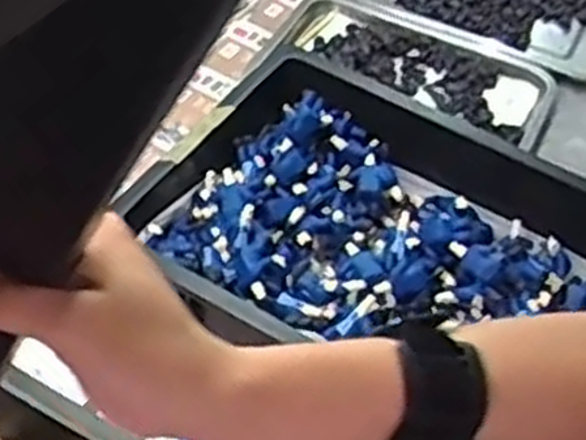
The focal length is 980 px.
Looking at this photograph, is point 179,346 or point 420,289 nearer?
point 179,346

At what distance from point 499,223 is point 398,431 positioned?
62.7 centimetres

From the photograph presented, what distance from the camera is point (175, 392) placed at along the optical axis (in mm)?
345

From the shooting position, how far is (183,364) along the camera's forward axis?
34.7cm

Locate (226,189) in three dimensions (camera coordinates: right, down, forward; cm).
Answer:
(-6.2, -2.8, 90.4)

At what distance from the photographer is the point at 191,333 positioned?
352 mm

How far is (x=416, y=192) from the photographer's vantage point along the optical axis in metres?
1.006

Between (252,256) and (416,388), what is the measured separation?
1.554 feet

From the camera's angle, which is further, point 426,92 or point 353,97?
point 426,92

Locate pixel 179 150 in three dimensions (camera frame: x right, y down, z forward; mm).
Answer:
(-105, -64, 901)

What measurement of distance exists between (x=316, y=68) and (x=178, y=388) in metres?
0.685

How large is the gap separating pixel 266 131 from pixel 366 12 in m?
0.281

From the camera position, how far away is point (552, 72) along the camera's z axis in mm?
1170

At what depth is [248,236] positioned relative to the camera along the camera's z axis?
87.4 cm

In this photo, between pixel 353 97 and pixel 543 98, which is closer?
pixel 353 97

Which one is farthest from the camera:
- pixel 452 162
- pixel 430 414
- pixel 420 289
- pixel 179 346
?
pixel 452 162

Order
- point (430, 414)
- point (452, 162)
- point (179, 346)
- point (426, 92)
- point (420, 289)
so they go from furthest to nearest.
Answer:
point (426, 92)
point (452, 162)
point (420, 289)
point (430, 414)
point (179, 346)

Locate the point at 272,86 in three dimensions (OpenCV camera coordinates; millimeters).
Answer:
(-22, -137, 1009)

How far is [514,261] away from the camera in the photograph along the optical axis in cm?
89.6

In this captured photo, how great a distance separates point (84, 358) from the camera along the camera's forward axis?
33.5cm

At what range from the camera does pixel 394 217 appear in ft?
3.160

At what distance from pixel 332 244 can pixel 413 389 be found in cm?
52.9

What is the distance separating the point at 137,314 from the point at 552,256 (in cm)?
64.6
